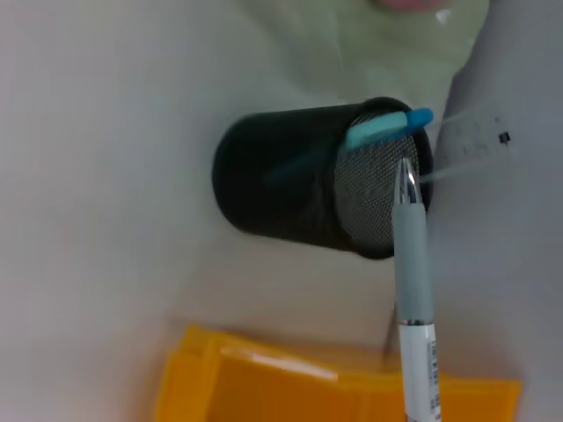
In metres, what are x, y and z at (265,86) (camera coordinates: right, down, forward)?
(-0.014, -0.082, 0.348)

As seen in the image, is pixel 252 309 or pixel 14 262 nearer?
pixel 14 262

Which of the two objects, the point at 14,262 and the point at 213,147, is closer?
the point at 14,262

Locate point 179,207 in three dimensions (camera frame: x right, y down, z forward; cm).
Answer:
(-6.3, -0.2, 31.3)

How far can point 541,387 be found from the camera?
0.375 meters

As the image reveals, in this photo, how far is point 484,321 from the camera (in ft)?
1.372

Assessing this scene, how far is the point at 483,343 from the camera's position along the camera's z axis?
1.357ft

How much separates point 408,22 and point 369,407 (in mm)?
308

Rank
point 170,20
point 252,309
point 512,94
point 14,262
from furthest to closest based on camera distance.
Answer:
point 512,94, point 252,309, point 170,20, point 14,262

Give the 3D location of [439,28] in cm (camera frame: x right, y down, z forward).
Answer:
(11.6, -14.1, 41.2)

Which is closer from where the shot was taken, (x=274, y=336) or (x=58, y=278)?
(x=58, y=278)

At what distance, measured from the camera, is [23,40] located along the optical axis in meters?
0.252

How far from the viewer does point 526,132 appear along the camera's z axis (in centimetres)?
44.0

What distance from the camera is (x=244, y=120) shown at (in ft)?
1.089

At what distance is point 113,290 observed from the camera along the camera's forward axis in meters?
0.291

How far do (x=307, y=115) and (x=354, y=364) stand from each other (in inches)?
9.07

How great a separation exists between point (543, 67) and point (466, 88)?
0.223 ft

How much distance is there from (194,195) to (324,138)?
3.85 inches

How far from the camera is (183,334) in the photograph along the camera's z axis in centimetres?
32.2

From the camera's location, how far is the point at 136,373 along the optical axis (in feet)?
0.998

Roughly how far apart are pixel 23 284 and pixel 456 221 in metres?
0.340

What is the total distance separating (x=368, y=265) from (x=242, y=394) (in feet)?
0.478

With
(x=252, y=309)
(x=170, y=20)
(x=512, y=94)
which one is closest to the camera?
(x=170, y=20)
